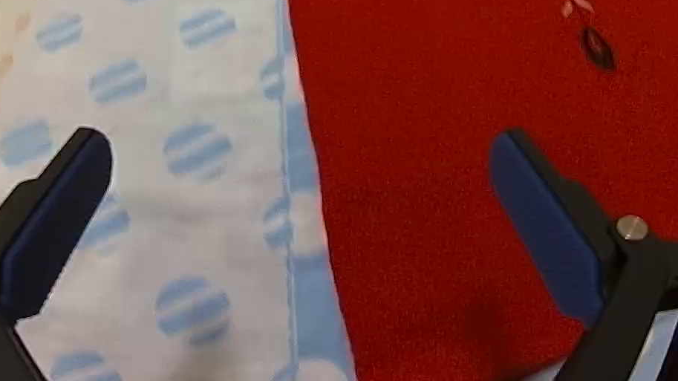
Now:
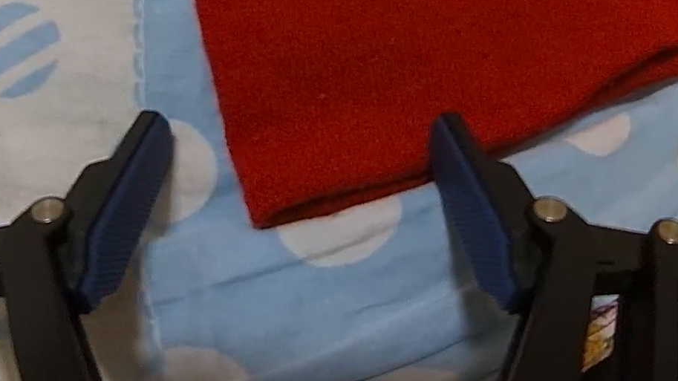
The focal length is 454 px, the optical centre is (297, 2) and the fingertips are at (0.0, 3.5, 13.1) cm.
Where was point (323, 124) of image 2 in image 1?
[426, 360]
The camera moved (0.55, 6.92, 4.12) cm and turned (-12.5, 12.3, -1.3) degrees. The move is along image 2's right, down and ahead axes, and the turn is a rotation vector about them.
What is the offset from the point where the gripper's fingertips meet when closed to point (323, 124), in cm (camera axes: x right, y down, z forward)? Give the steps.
In image 1: (426, 360)
Lens distortion: too large to triangulate
Depth by eye ≈ 10.6 cm
Right of the camera = (x - centre x) * depth / focal length = (323 - 297) * 10.6 / 454 = 0.6 cm
Down from the camera = (y - centre y) * depth / focal length = (124 - 2) * 10.6 / 454 = 2.8 cm
Offset = (right, down, depth) - fingertips = (0.6, 2.8, 10.6) - (0.0, 3.5, 13.1) = (0.6, -0.7, -2.5) cm
Would closing now pinch that exact spot? maybe
